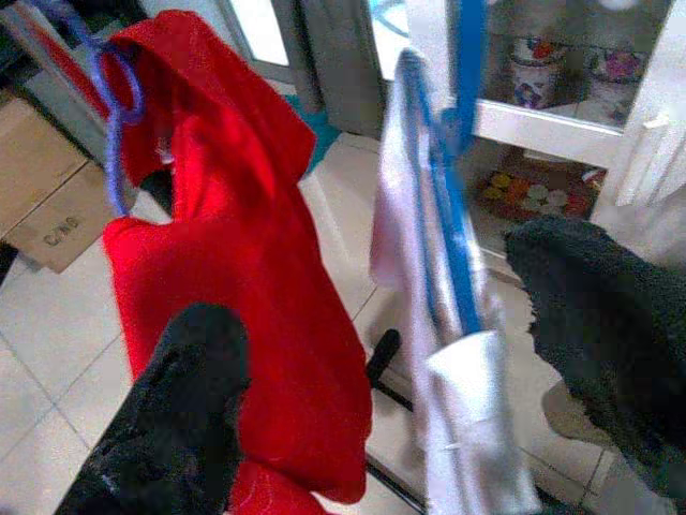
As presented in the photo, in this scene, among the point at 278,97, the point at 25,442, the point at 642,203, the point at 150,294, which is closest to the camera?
the point at 150,294

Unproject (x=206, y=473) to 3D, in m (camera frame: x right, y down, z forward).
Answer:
(-0.021, 0.034, 0.067)

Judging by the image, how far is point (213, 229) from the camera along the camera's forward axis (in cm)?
23.8

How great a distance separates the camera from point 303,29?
1.069 m

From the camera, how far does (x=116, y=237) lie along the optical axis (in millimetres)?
199

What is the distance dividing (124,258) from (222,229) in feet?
0.199

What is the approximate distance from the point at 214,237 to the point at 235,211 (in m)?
0.025

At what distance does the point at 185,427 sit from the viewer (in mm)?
67

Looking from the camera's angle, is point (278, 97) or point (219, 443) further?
point (278, 97)

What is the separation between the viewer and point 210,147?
249 mm

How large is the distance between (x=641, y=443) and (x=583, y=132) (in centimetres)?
58.6

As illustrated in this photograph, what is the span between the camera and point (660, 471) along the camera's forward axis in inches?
2.40

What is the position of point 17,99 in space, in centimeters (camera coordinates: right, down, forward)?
(-89.0, -41.7, 118.6)

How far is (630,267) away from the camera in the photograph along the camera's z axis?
0.069 m

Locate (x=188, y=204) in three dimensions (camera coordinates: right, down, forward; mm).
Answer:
(-87, -27, 244)

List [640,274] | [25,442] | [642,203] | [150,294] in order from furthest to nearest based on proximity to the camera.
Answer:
1. [25,442]
2. [642,203]
3. [150,294]
4. [640,274]

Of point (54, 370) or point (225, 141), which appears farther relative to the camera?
point (54, 370)

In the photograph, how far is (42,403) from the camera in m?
0.964

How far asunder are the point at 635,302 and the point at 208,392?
69mm

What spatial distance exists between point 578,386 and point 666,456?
20 mm

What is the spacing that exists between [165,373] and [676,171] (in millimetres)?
538

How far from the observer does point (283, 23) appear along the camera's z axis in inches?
41.48
